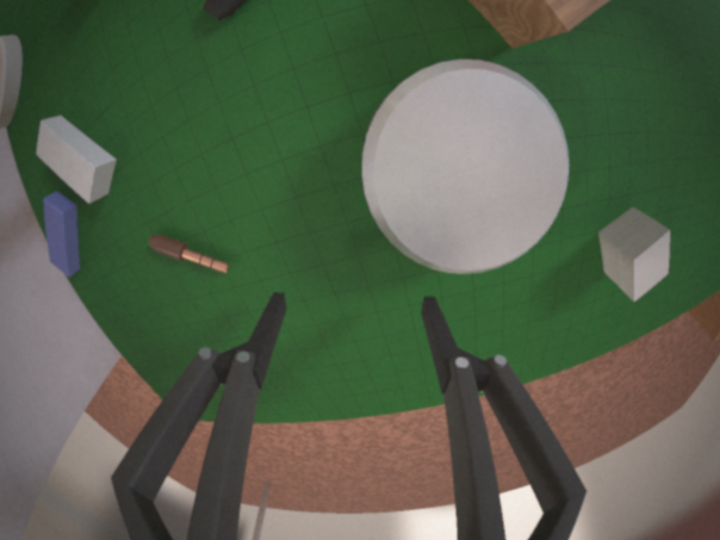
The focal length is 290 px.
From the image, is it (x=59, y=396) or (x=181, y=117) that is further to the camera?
(x=59, y=396)

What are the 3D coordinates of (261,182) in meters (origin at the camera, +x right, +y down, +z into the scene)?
(-0.048, -0.043, 0.131)

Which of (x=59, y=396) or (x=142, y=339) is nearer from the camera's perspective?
(x=142, y=339)

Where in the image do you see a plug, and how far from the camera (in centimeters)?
(185,252), 14.3 centimeters

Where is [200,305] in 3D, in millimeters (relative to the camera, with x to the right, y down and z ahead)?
(-107, 24, 173)

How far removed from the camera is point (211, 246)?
0.149m

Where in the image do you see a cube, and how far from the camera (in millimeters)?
[635, 252], 106 millimeters

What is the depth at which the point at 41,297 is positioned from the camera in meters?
0.295

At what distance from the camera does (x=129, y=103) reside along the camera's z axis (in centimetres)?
10.4

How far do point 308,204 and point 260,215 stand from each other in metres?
0.026

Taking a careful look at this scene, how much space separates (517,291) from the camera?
0.159 m

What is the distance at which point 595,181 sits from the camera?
12.0 centimetres

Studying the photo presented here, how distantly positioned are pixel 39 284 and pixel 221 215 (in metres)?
0.549

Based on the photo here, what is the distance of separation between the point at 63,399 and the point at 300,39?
652 mm

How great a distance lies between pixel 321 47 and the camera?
98 millimetres

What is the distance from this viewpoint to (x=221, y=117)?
11.3 cm

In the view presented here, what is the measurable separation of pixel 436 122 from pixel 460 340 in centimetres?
14.1

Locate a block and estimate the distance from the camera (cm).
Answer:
(75, 157), 9.9 cm

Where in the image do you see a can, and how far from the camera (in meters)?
[465, 166], 0.091 meters

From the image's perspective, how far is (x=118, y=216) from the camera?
139 mm

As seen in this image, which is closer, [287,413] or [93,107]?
[93,107]
